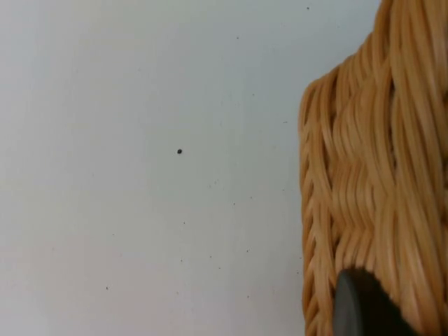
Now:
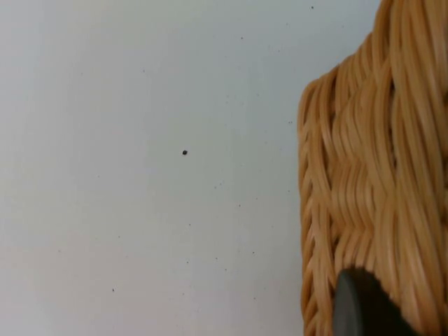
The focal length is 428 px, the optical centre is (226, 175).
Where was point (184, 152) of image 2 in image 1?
[179, 151]
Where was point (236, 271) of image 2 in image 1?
[230, 271]
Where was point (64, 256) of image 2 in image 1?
[58, 254]
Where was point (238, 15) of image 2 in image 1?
[235, 15]
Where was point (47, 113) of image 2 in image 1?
[42, 110]
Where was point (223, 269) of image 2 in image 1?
[218, 269]
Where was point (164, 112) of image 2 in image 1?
[160, 111]
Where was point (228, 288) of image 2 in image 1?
[222, 288]
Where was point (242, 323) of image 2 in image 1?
[236, 323]
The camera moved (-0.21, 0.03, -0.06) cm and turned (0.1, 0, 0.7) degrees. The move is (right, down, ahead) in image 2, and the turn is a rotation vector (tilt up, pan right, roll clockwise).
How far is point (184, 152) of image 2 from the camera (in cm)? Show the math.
Same point in image 1: (179, 151)
Lens distortion: small
Corrected for the turn = (179, 151) rotated by (-0.1, 0, -0.7) degrees = (179, 152)
Shift in x = 179 - 184 = -5 px, too small to triangulate
Estimated depth ~ 20.9 cm
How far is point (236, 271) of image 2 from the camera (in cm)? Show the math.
Same point in image 1: (230, 271)
Lens distortion: small
Corrected for the turn = (230, 271) rotated by (-0.1, 0, -0.7) degrees = (231, 272)
Shift in x = 231 - 236 = -5 px, too small to triangulate
Estimated depth ~ 21.3 cm
